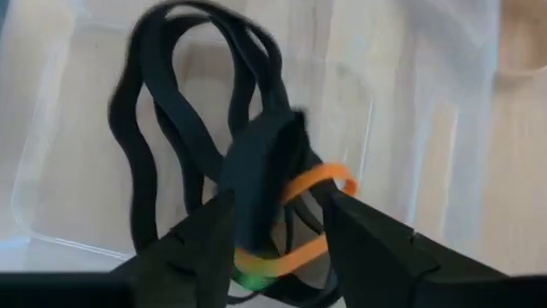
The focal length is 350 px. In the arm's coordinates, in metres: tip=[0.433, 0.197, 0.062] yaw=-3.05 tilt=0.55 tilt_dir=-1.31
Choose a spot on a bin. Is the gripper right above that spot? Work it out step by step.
Bin: at (52, 163)
Spot straight below the gripper: (279, 202)
Gap right in the image ≈ -0.118 m
Gap up in the image ≈ 0.021 m
Image right, in the arm's axes = (cos(yaw), sin(yaw)) = (cos(-3.05), sin(-3.05)) = (-0.996, -0.091)
Image up, in the arm's axes = (-sin(yaw), cos(yaw)) = (0.091, -0.996)
Move = gap right × image right + gap up × image up = -0.118 × (-0.996, -0.091) + 0.021 × (0.091, -0.996) = (0.119, -0.010) m
New position = tip + move = (0.433, 0.197) + (0.119, -0.010) = (0.552, 0.187) m
Distance to move = √(0.119² + (-0.010)²) = 0.119 m
Lined up (within 0.02 m)? 0.119 ≥ 0.02, so no
